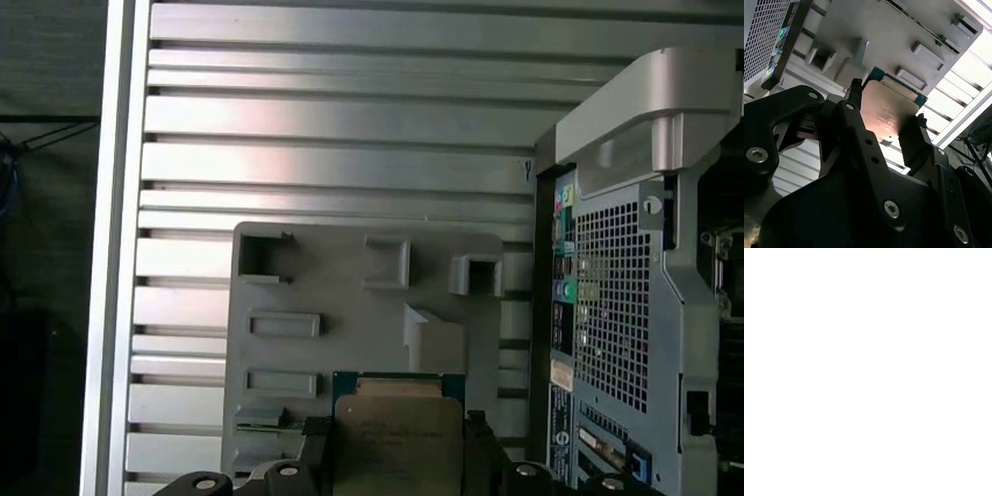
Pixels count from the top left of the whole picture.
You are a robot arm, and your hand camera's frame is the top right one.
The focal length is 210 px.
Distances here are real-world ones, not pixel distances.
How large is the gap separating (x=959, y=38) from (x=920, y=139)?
261 millimetres

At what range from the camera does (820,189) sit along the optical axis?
0.217ft

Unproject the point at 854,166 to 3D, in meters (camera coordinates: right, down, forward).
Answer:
(-0.005, 0.016, 0.077)

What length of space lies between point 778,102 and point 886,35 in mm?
276

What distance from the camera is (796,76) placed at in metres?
0.373

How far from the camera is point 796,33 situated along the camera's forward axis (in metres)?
0.315

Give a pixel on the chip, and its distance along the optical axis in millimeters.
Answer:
(887, 109), 146 millimeters

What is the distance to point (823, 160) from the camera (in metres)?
0.104

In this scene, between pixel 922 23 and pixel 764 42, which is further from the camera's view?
pixel 922 23

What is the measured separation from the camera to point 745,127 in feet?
0.233

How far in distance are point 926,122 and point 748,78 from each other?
23.1cm

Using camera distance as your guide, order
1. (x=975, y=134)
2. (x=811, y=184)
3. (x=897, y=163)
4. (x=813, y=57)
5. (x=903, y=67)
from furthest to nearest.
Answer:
(x=975, y=134), (x=897, y=163), (x=903, y=67), (x=813, y=57), (x=811, y=184)

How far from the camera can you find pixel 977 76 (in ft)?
1.183

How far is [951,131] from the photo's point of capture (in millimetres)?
428

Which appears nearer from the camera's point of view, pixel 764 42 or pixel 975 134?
pixel 764 42

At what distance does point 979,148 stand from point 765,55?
1.521m

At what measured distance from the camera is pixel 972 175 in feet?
0.358

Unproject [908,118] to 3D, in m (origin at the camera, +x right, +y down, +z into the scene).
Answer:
(0.029, -0.004, 0.150)
